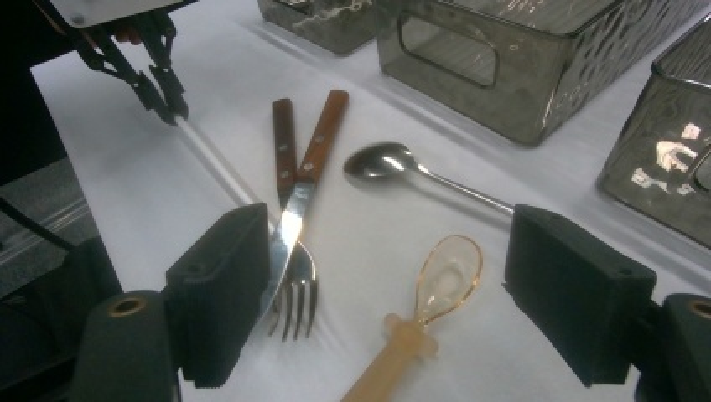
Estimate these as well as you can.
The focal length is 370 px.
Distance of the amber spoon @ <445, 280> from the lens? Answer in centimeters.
18.9 centimeters
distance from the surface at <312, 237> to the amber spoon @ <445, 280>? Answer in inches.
3.1 inches
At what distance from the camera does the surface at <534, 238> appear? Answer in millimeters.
86 millimeters
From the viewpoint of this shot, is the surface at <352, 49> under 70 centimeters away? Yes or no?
yes
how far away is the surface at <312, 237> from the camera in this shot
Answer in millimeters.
218 millimeters
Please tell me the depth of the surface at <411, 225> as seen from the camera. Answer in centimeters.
21.3 centimeters
